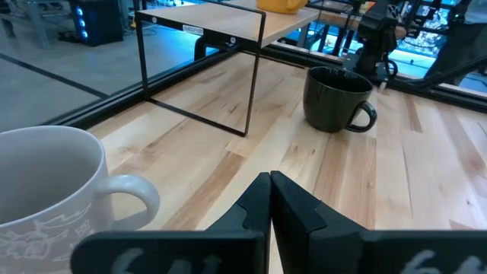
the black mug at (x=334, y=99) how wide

100mm.

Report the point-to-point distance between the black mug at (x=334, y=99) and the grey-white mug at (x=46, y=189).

376mm.

